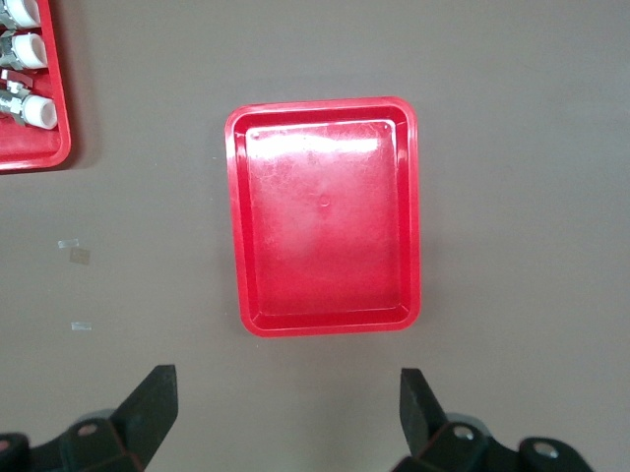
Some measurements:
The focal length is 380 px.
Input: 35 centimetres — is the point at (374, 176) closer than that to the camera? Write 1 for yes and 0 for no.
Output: 0
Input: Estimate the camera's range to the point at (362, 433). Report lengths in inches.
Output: around 24.2 inches
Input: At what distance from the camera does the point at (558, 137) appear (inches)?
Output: around 21.6 inches
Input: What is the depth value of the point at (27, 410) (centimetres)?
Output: around 60.9 centimetres
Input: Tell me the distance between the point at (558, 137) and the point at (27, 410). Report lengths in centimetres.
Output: around 92.5 centimetres
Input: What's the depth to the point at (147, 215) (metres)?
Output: around 0.567 metres
